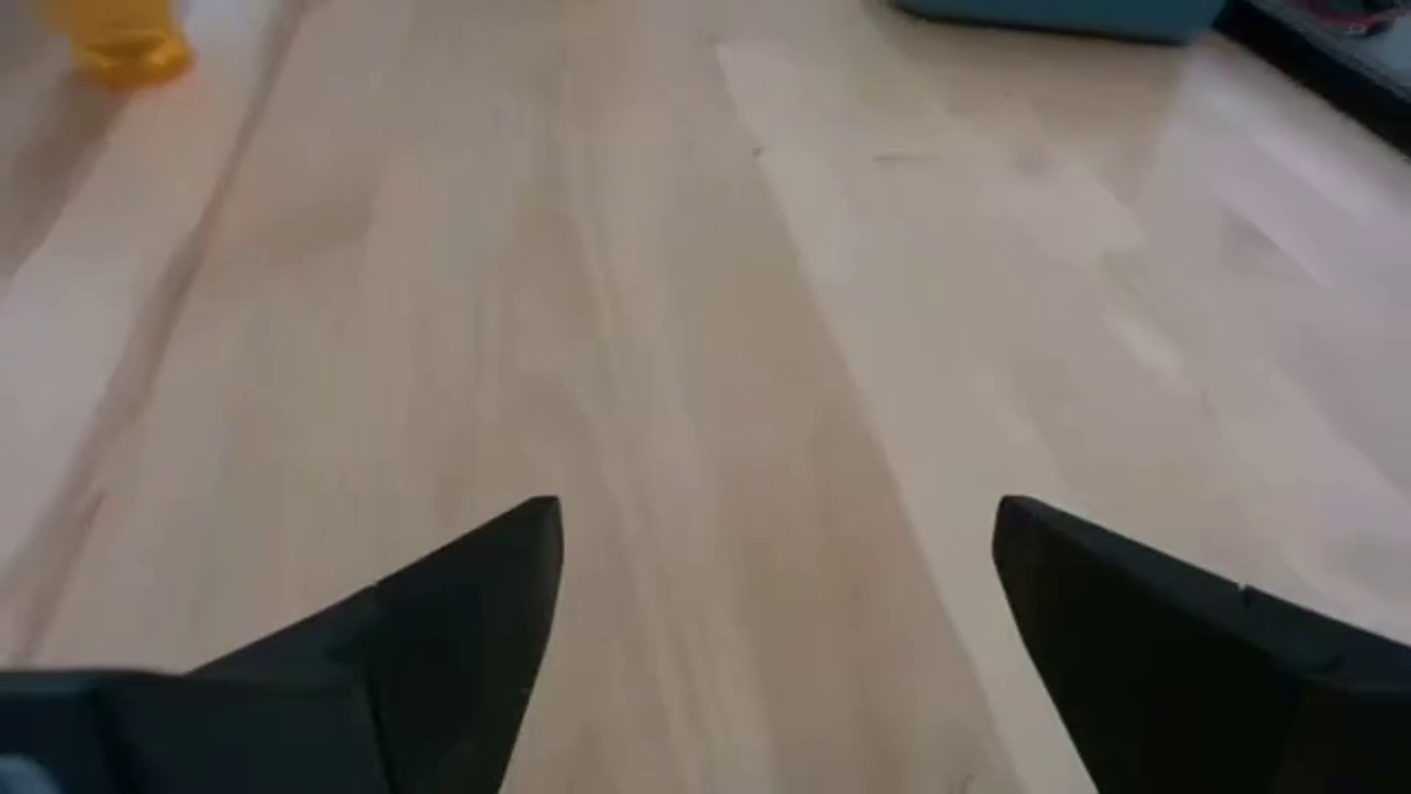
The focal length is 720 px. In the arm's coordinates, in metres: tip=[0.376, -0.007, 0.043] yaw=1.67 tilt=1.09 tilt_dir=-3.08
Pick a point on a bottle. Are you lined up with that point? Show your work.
Bottle: at (128, 43)
Where the gripper would land if lowered vertically: (742, 662)
Offset right in the image: about -0.228 m
Offset up in the image: about 0.220 m
Image right, in the arm's axes = (cos(yaw), sin(yaw)) = (cos(1.67), sin(1.67)) = (-0.099, 0.995)
Image up, in the arm's axes = (-sin(yaw), cos(yaw)) = (-0.995, -0.099)
Move = offset right * image right + offset up * image up = -0.228 * (-0.099, 0.995) + 0.220 * (-0.995, -0.099) = (-0.196, -0.249) m
Goal = tip + move = (0.376, -0.007) + (-0.196, -0.249) = (0.180, -0.256) m
Length of the move = sqrt((-0.196)^2 + (-0.249)^2) = 0.317 m
Lined up (within 0.02 m)? 0.317 >= 0.02, so no
